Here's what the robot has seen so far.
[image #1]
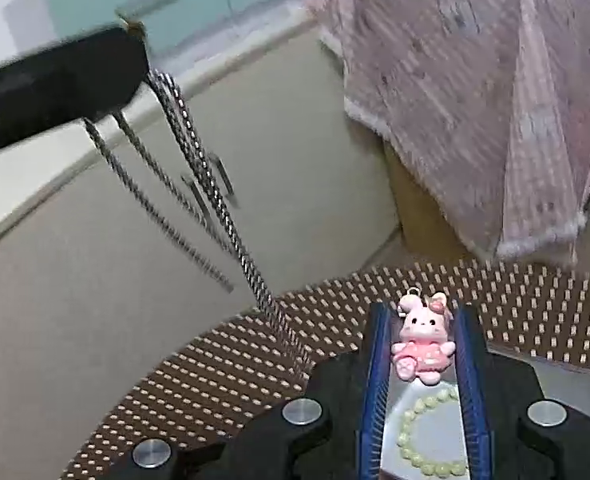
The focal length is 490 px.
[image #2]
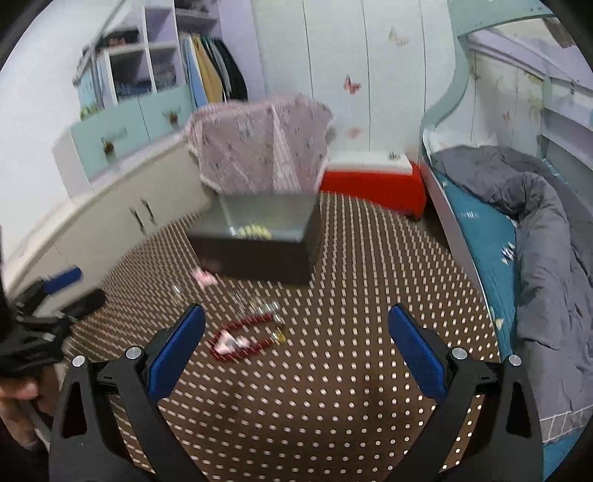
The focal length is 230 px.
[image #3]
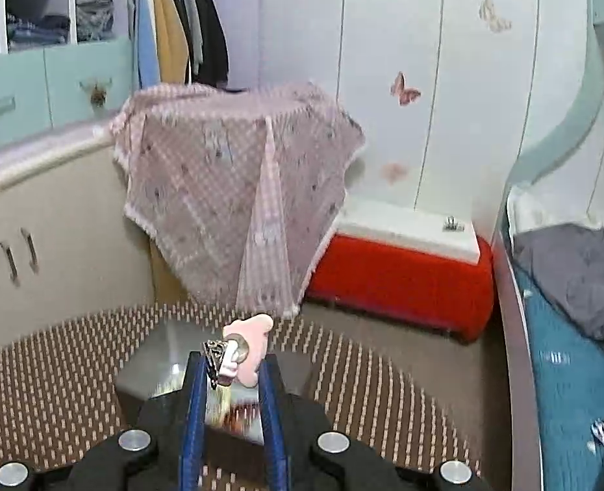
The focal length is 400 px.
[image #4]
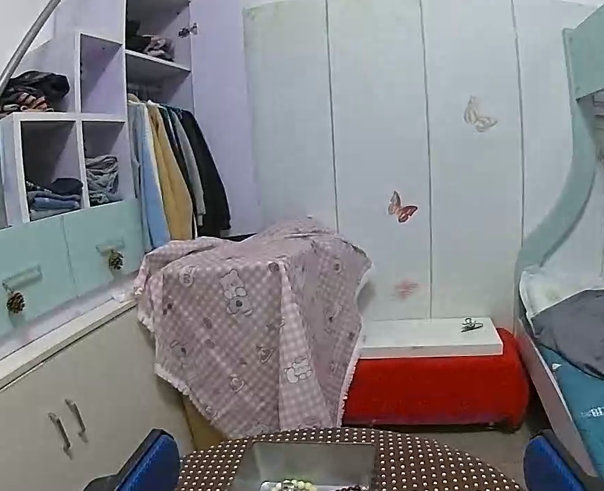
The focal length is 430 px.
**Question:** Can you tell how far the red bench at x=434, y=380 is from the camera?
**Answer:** 148.0 cm.

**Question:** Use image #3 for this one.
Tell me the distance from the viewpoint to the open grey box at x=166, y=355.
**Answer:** 31.2 cm.

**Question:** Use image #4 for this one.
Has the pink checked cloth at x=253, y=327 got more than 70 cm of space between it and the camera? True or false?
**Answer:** True.

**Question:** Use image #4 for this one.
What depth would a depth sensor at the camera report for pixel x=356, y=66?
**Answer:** 170.0 cm.

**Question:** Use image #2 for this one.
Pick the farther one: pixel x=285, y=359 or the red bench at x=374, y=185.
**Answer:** The red bench at x=374, y=185.

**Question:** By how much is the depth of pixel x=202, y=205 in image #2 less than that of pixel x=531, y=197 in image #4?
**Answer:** 45.8 cm.

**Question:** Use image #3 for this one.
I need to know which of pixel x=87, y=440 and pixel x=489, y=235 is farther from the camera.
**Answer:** Pixel x=489, y=235.

